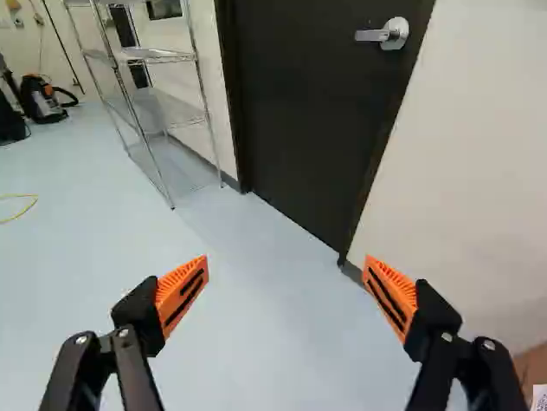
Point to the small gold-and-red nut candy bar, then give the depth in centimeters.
I can't spot any small gold-and-red nut candy bar.
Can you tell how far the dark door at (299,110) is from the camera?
From the lens, the dark door at (299,110) is about 93 cm away.
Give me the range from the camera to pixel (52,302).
Seen from the camera, pixel (52,302) lies at a depth of 96 cm.
